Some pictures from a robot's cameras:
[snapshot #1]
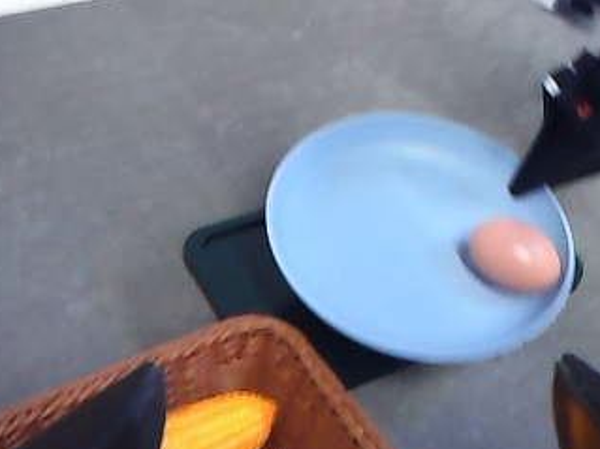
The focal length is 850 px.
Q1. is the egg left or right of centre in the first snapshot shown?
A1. right

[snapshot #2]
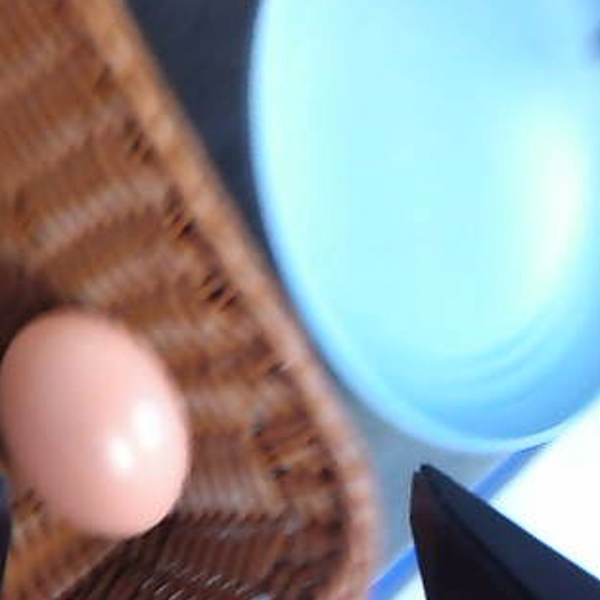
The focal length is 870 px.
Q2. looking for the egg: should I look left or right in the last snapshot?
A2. left

